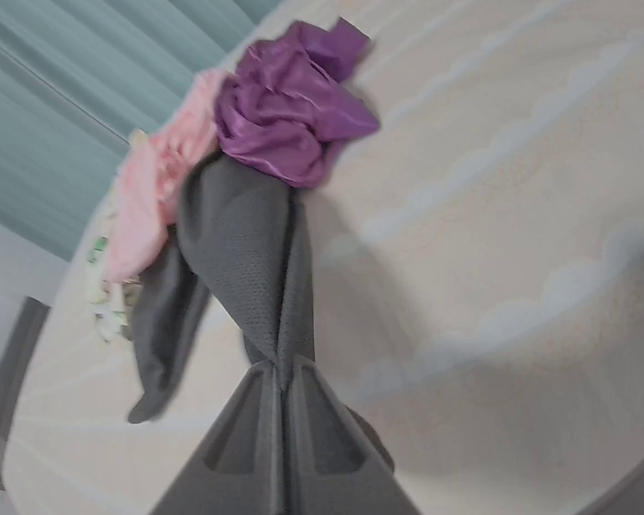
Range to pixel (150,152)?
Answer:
8.9 inches.
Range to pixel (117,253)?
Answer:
9.8 inches.
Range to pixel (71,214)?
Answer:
66.9 inches.
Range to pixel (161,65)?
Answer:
43.0 inches.
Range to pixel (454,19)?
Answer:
7.5 inches.
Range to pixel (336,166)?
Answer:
8.1 inches.
